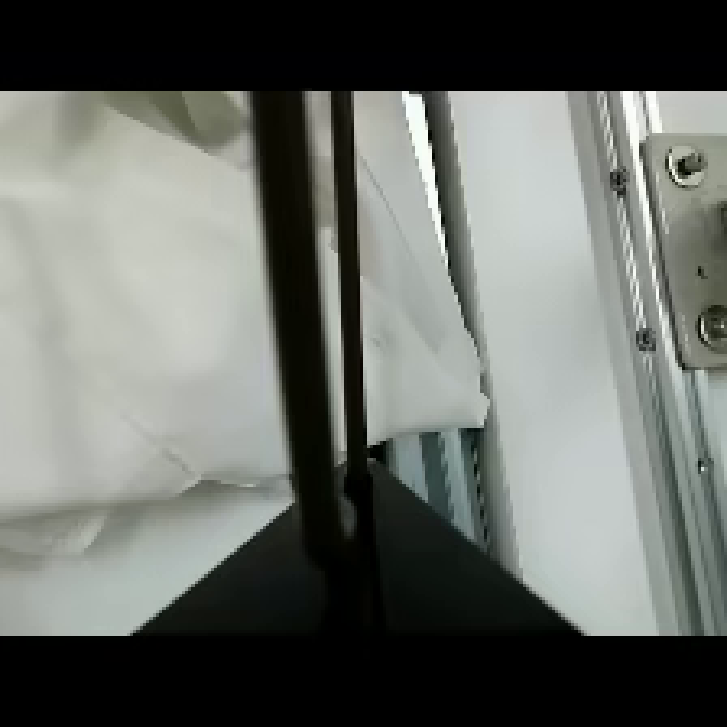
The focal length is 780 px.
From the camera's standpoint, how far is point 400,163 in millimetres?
288

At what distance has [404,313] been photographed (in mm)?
271

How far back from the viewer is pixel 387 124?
11.36 inches

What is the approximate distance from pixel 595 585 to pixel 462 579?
0.212 meters

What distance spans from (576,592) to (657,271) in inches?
5.33

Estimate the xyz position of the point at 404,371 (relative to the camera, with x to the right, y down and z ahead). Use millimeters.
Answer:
(22, -2, 264)

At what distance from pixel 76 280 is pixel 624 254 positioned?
22.2 cm

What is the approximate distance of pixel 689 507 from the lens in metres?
0.319

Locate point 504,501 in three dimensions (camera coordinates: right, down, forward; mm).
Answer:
(62, 47, 294)

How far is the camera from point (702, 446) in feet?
1.064

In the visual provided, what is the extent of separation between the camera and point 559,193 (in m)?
0.322

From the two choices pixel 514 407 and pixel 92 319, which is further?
pixel 514 407

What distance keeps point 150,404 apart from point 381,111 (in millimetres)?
144

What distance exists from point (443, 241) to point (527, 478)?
9.6 cm

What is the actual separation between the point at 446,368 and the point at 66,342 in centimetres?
12.8

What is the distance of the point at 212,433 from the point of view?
0.740 feet

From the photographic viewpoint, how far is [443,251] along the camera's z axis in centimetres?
29.7

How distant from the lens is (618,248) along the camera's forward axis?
328 millimetres

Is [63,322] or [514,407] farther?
[514,407]

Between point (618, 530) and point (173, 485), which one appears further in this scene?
point (618, 530)

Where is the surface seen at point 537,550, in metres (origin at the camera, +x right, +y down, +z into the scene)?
(0.075, 0.066, 0.296)
